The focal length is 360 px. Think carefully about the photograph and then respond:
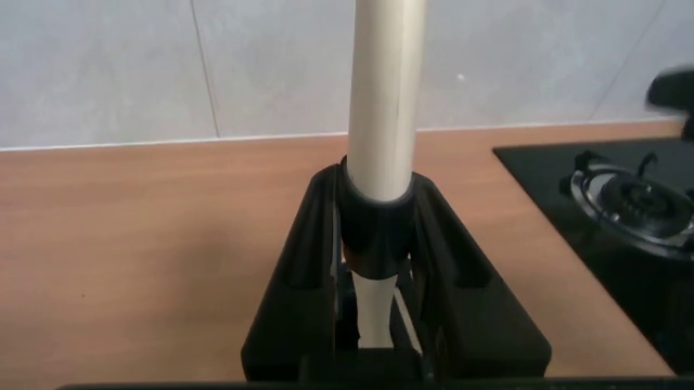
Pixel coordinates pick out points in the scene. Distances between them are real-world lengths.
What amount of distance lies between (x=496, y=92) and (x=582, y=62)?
0.565 feet

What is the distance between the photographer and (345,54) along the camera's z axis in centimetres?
57.4

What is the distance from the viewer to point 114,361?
1.104 feet

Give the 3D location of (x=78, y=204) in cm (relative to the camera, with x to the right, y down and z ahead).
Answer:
(-36.3, 1.0, 47.3)

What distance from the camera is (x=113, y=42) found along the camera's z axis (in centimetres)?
48.9

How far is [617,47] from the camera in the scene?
670mm

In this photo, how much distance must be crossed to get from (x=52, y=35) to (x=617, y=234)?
2.637 ft

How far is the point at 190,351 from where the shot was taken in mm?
352

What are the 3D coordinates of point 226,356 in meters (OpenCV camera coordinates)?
(-0.121, 0.160, 0.352)

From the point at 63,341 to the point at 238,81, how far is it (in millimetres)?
410

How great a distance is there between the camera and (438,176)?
1.856 feet

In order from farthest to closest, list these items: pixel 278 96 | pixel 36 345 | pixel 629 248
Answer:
1. pixel 278 96
2. pixel 629 248
3. pixel 36 345

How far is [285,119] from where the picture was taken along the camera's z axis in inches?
24.94

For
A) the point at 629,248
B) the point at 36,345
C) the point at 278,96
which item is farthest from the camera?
the point at 278,96

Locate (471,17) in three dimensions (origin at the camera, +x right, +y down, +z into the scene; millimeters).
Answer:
(205, -297, 584)

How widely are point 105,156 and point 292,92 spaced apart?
1.018 ft

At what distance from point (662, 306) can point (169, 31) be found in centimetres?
71.6

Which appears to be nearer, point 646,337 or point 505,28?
point 646,337

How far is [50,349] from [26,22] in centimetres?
40.9

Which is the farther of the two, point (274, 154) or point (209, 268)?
point (274, 154)

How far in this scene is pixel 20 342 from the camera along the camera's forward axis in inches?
13.34

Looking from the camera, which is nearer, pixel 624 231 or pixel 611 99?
pixel 624 231

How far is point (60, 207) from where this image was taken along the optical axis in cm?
46.5
